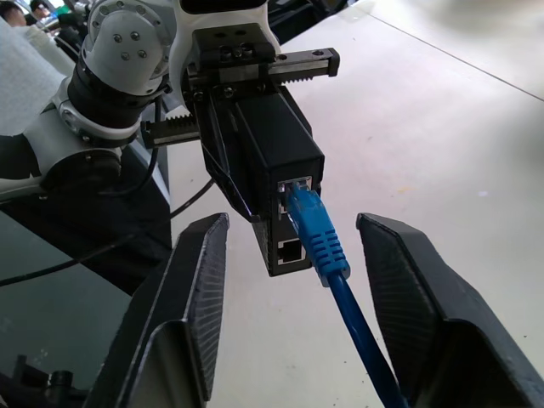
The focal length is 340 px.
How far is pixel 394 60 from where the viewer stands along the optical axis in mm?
443

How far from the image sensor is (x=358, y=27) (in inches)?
21.80

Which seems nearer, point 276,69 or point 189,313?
point 189,313

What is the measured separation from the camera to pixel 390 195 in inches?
12.12

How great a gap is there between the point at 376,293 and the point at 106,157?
233 mm

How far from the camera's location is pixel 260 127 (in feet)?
0.395

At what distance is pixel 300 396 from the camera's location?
22.2 cm

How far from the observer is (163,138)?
0.580 feet

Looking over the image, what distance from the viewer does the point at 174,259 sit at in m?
0.072

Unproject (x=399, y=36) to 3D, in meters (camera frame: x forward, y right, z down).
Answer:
(0.474, 0.189, -0.238)

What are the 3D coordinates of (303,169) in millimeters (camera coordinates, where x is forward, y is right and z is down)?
(112, 12, -11)

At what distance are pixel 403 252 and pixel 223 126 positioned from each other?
0.281 ft

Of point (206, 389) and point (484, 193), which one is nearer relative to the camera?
point (206, 389)

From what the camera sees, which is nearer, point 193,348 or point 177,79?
point 193,348

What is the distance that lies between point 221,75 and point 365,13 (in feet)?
1.781

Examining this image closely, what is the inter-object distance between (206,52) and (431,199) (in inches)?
9.23

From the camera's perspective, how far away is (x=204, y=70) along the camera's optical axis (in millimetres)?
139
